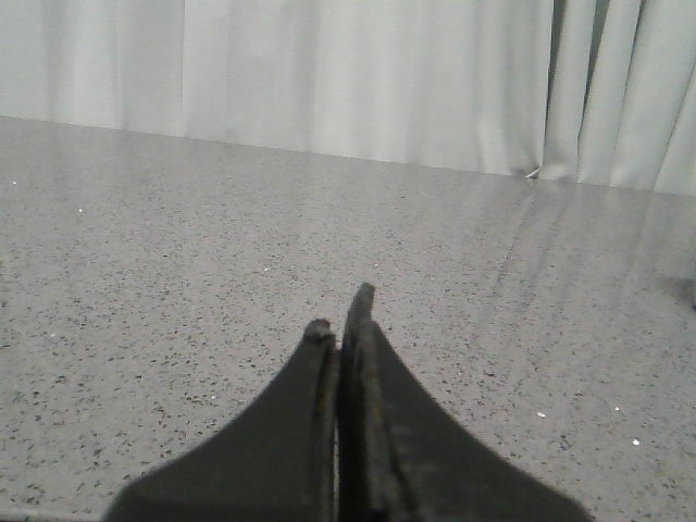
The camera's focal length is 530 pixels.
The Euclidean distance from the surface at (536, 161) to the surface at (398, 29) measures 28 cm.
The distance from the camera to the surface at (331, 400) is 9 cm.
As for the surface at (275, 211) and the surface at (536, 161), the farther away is the surface at (536, 161).
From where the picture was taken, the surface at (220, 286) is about 36 cm away.
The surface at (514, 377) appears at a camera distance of 30 cm.
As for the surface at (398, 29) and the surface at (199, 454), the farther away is the surface at (398, 29).
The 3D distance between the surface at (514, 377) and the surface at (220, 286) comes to 19 cm.
